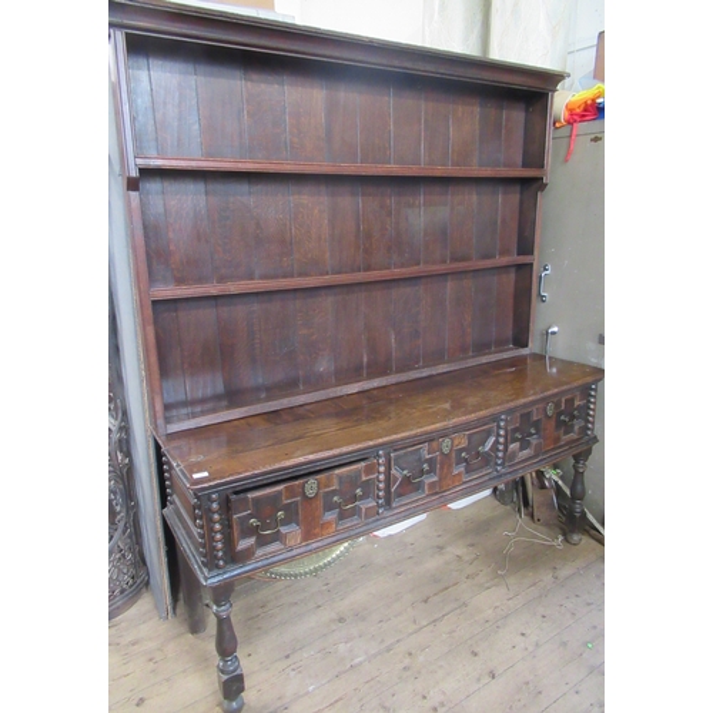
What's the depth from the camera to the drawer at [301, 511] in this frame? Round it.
The camera is 2.30 m from the drawer at [301, 511].
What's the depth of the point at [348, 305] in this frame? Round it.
The camera is 2.82 m from the point at [348, 305].
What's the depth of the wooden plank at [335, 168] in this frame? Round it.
The camera is 2.54 m from the wooden plank at [335, 168].
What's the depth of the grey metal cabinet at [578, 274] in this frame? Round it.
The camera is 3.12 m from the grey metal cabinet at [578, 274].
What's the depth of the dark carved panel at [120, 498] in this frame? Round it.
The camera is 2.71 m from the dark carved panel at [120, 498].
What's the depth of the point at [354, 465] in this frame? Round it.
The camera is 2.37 m from the point at [354, 465].
